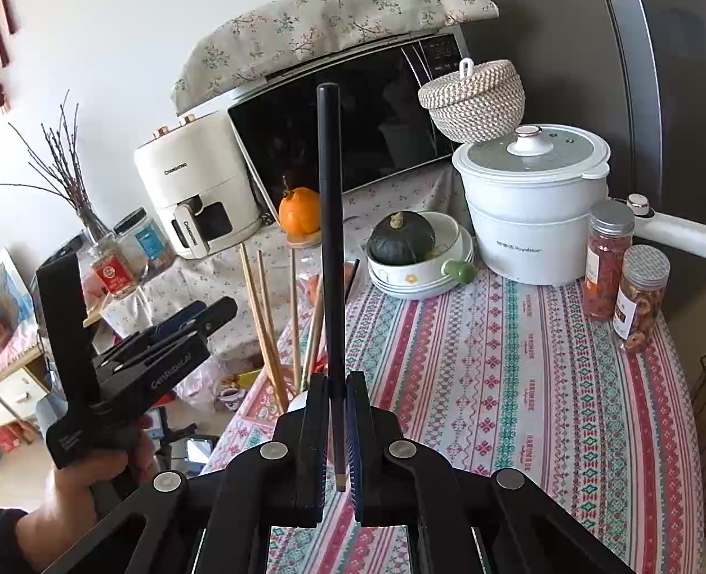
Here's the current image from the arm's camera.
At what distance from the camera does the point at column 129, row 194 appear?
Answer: around 81.8 cm
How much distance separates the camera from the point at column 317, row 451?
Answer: around 7.8 cm
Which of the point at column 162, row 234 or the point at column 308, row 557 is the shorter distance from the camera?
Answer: the point at column 308, row 557
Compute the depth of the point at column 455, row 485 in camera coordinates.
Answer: around 6.5 cm
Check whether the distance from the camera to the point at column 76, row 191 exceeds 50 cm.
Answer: yep
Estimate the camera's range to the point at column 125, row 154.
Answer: around 76.1 cm
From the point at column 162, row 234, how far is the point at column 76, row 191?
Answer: around 36.4 cm
